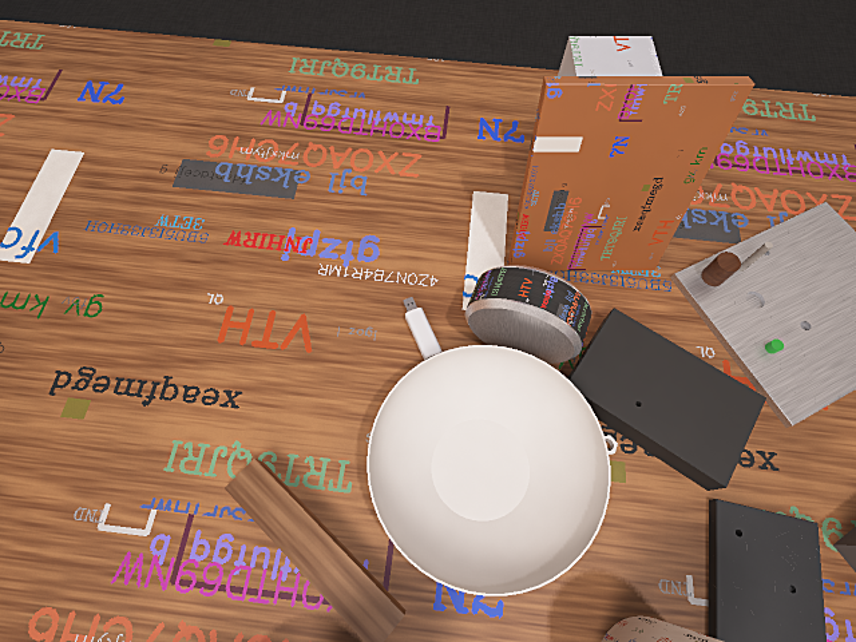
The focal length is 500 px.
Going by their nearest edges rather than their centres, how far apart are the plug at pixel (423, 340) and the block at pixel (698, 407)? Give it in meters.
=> around 0.092 m
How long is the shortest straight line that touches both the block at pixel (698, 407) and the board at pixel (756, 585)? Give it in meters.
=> around 0.006 m
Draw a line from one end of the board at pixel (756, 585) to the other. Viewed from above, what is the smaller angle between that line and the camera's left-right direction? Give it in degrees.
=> around 77°
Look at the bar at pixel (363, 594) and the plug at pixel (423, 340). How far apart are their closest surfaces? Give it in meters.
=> around 0.133 m
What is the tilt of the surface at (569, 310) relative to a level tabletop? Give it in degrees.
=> around 32°
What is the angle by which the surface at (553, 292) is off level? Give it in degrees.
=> around 12°
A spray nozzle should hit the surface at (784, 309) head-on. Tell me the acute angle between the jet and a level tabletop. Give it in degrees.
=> around 90°
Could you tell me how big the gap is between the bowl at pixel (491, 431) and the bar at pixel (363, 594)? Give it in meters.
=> around 0.029 m
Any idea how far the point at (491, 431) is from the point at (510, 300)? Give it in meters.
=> around 0.104 m
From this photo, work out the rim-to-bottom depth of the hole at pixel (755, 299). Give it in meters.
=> around 0.004 m
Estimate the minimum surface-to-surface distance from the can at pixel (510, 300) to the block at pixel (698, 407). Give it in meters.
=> around 0.008 m
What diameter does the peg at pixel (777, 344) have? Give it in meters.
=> around 0.009 m
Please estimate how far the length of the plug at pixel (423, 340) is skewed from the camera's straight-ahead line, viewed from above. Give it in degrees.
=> around 25°
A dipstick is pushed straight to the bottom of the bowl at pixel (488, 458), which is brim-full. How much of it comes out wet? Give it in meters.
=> around 0.047 m
